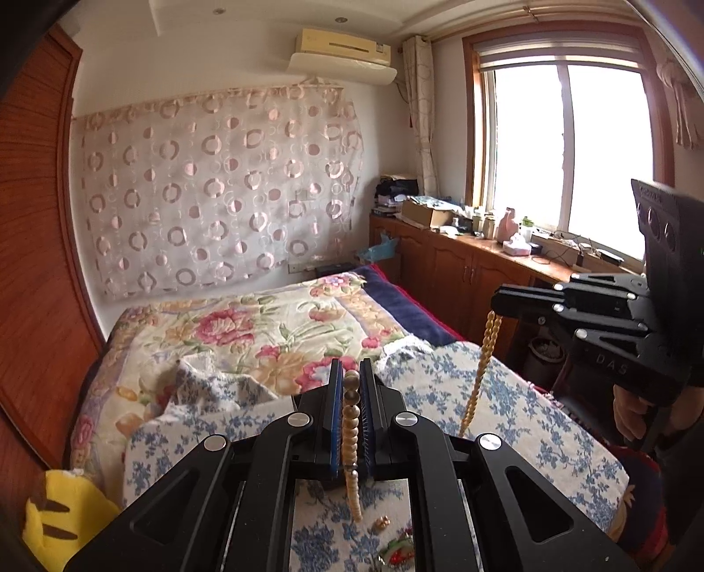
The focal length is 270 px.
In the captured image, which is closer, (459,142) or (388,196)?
(459,142)

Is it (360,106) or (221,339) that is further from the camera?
(360,106)

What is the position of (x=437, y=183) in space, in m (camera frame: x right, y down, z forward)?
(0.711, -0.969, 2.031)

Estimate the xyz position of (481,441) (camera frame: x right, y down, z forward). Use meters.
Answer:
(0.036, 0.040, 0.062)

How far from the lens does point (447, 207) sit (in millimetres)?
1709

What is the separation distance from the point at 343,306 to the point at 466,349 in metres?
0.814

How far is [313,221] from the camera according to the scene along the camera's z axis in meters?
2.089

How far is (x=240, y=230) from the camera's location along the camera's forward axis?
73.32 inches

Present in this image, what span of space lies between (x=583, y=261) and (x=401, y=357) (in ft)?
4.006

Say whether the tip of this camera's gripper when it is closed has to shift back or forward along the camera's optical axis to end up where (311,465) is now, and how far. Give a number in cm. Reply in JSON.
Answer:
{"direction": "back", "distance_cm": 6.7}

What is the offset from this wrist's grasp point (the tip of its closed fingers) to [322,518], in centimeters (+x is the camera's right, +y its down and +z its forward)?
(-3.3, 21.4, 10.1)

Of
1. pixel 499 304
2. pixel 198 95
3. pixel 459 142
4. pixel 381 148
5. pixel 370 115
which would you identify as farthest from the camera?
pixel 381 148

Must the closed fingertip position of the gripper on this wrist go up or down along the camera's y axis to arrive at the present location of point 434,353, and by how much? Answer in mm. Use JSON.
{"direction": "down", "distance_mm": 71}

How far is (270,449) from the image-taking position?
6.2 centimetres

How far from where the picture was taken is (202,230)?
171.7cm

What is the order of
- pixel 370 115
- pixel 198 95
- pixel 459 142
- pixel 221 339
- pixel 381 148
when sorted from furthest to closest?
1. pixel 381 148
2. pixel 370 115
3. pixel 459 142
4. pixel 198 95
5. pixel 221 339

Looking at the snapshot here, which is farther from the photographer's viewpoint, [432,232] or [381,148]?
[381,148]

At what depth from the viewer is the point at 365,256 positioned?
195.4 cm

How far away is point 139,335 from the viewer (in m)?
0.902

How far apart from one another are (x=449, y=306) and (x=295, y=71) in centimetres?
210.1

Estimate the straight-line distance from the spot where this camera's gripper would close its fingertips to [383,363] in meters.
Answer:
0.744

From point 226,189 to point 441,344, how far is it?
1.718m

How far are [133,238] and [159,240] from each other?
0.703 feet

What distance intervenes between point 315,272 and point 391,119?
154.2cm

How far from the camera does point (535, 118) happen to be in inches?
46.74

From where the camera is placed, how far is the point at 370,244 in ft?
7.882

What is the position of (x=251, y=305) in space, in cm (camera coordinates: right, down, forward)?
(-48.3, 2.9, 125.1)
